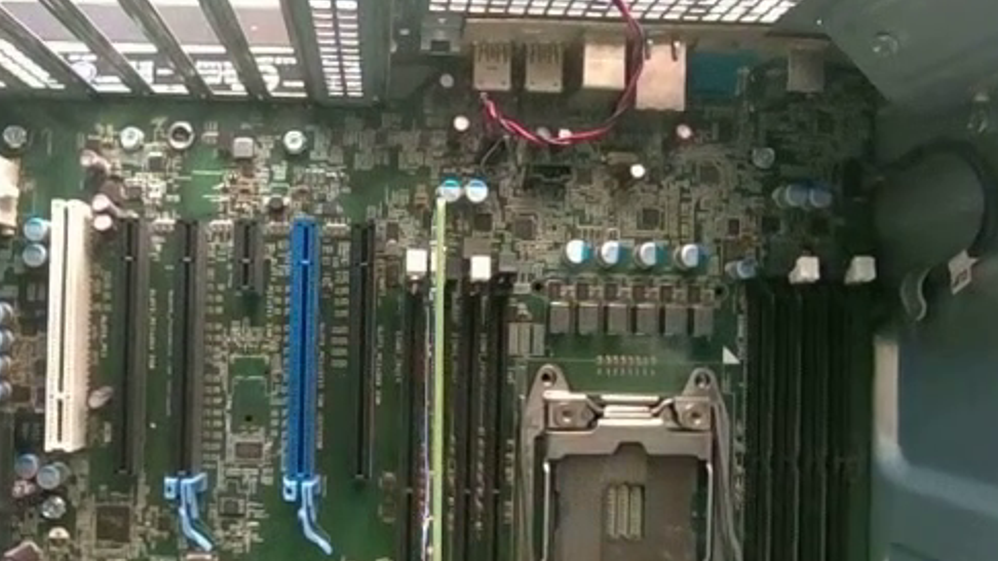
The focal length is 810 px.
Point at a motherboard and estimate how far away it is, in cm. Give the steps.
Pixel: (325, 364)
Opposite edges: (7, 415), (746, 413)
Apparent span = √((746 − 7)² + (415 − 413)²) = 739 px
Real span ≈ 26.7 cm
Depth = focal length × real span ÷ apparent span = 810 × 26.7 ÷ 739 = 29.3 cm
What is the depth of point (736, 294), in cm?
29.5
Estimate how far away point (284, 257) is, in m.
0.291
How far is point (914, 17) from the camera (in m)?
0.215
